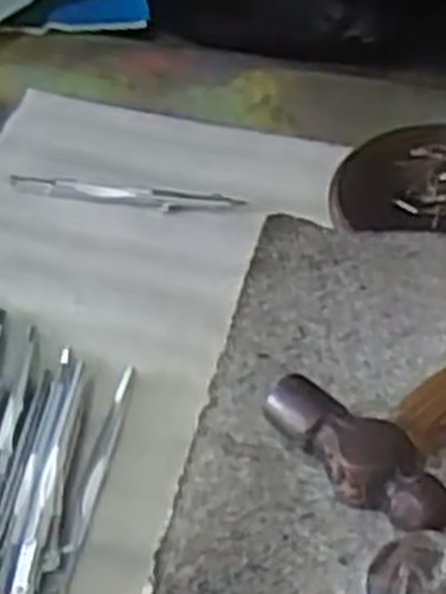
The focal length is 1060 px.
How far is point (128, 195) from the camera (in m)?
0.49
